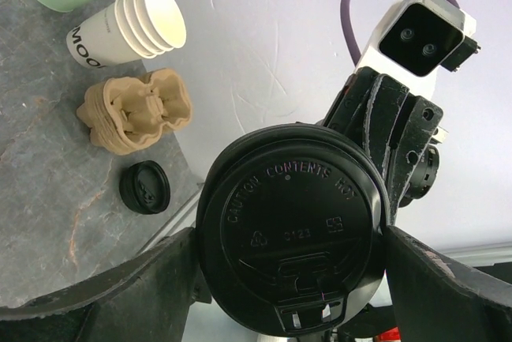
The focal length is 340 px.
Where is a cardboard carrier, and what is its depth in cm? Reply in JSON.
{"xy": [140, 107], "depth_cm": 54.8}
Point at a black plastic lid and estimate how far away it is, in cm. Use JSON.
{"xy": [293, 220], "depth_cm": 13.0}
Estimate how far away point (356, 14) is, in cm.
60.6
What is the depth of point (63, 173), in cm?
46.9
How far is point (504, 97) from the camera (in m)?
0.618
